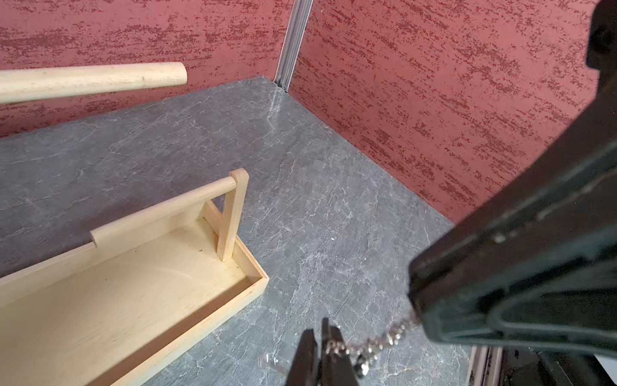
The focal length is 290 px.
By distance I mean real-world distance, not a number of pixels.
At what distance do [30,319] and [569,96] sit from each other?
2.685ft

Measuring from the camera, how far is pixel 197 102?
2.075 feet

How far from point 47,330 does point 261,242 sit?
24.8cm

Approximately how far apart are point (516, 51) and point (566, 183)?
61.7 centimetres

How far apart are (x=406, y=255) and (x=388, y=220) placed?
0.078 meters

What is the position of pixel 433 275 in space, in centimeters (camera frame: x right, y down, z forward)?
(2.8, 1.7, 6.4)

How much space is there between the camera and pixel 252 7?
0.634 metres

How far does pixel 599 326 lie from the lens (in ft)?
0.201

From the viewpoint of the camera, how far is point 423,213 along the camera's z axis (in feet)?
2.118

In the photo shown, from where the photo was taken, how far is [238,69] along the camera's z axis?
725 mm

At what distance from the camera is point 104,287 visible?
35.3cm

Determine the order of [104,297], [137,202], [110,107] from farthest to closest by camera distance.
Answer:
[110,107] → [137,202] → [104,297]

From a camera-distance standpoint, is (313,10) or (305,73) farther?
(305,73)

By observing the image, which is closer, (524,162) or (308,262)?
(308,262)

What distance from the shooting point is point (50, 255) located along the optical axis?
1.178ft

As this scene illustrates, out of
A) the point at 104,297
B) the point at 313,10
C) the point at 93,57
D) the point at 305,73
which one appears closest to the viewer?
the point at 104,297

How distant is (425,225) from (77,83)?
1.970ft

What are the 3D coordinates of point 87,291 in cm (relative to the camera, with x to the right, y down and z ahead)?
(-24.7, 10.2, 34.5)

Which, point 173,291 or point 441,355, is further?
point 441,355

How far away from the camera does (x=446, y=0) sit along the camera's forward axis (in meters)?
0.546

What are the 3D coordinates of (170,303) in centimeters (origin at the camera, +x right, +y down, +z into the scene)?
(-16.4, 12.3, 36.5)

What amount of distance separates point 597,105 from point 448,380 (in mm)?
465

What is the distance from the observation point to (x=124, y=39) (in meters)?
0.485
